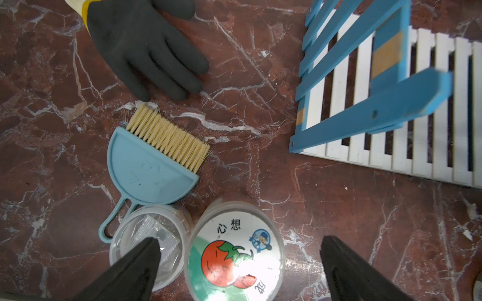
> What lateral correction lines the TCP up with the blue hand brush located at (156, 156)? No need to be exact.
left 4 inches
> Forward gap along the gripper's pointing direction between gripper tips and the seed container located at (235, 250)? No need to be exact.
1 inch
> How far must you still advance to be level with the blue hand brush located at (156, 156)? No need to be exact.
5 inches
